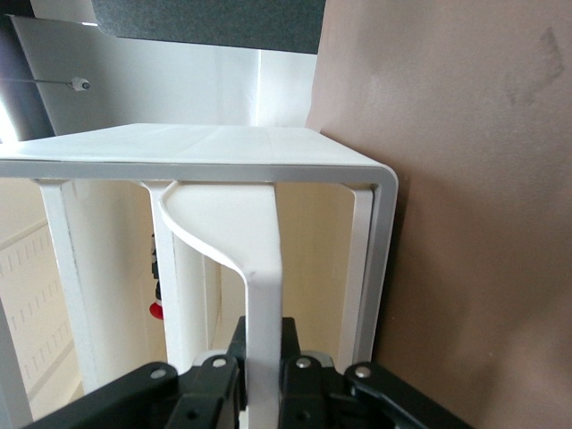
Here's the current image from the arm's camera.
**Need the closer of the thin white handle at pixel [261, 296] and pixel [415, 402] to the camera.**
Pixel [415, 402] sits closer.

